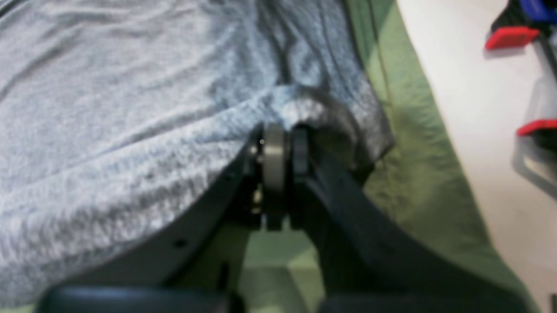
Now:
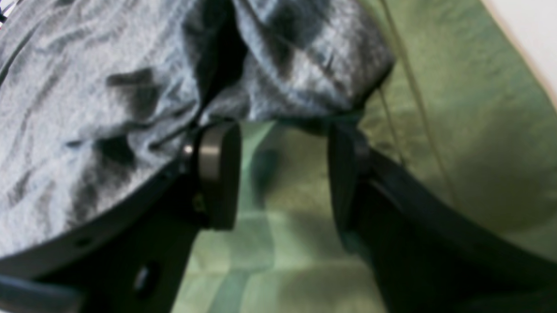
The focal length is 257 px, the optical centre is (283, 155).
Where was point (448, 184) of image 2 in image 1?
[414, 225]
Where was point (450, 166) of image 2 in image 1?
[416, 215]
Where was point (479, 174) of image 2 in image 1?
[430, 222]
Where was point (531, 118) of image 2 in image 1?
[457, 196]
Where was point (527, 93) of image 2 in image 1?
[457, 182]
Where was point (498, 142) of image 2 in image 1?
[441, 206]
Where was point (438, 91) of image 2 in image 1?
[414, 169]
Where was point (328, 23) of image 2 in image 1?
[356, 104]
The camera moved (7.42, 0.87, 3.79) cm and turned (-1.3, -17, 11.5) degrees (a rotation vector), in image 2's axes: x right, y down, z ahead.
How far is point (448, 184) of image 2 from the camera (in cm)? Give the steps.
Same point in image 1: (414, 225)
Lens distortion: small
Without the rotation = (414, 225) rotated by (1.3, 17, -11.5) degrees = (545, 192)
Shift in x = 545 - 448 = 97 px
Pixels from centre = 545 - 283 = 262 px
Depth = (focal length × move right - pixels from centre × move ahead) / shift = (257 × 7.42 - 262 × 3.79) / 97 = (1906.94 - 992.98) / 97 = 913.96 / 97 = 9.4 cm
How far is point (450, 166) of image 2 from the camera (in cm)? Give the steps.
Same point in image 1: (416, 215)
Lens distortion: small
Without the rotation = (416, 215) rotated by (1.3, 17, -11.5) degrees = (545, 180)
Shift in x = 545 - 450 = 95 px
Pixels from centre = 545 - 283 = 262 px
Depth = (focal length × move right - pixels from centre × move ahead) / shift = (257 × 7.42 - 262 × 3.79) / 95 = (1906.94 - 992.98) / 95 = 913.96 / 95 = 9.6 cm
